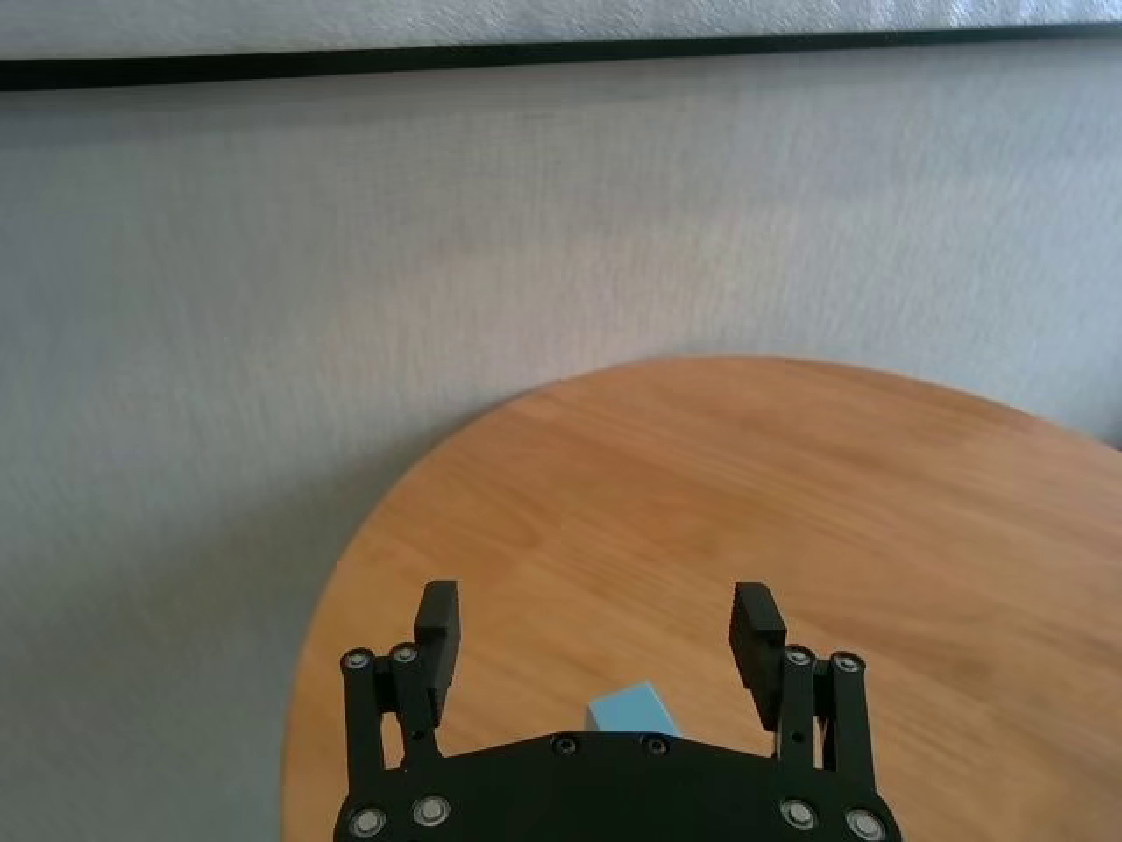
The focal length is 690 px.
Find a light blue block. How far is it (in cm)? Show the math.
Pixel: (633, 709)
Endpoints: (590, 704), (665, 708)
Apparent span = √((665 − 590)² + (708 − 704)²) = 75 px
True span ≈ 3.2 cm
Distance from the camera = focal length × true span ÷ apparent span = 690 × 3.2 ÷ 75 = 29.4 cm
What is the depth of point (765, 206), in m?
0.579
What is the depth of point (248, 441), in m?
0.461
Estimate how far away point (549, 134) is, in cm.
45.0
